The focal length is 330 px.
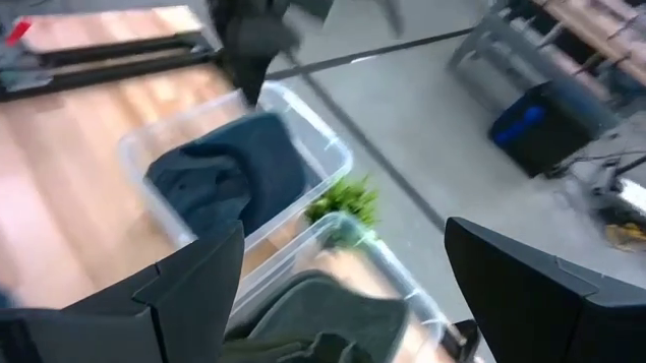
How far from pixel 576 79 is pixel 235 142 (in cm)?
278.7

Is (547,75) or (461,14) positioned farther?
(461,14)

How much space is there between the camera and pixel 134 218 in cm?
46.3

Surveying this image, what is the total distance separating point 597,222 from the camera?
2392 millimetres

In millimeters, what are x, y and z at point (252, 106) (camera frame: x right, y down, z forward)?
(-76, -82, 359)

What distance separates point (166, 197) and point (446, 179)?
1.907 m

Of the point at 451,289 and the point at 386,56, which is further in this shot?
the point at 386,56

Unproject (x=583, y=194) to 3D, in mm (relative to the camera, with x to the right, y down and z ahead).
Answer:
(1993, 101, 2521)

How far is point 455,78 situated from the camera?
2832 millimetres

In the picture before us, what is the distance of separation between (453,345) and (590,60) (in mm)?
2783

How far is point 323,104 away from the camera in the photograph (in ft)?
6.722

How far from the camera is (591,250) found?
217.6 cm

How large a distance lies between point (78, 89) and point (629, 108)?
10.114ft

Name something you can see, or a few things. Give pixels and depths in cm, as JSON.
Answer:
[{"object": "dark grey hat", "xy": [323, 314], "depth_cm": 41.7}]

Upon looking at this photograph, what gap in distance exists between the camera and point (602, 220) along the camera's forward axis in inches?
95.27

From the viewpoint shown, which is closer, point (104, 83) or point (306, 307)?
point (306, 307)

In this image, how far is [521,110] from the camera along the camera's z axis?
7.398 ft

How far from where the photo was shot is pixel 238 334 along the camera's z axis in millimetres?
379
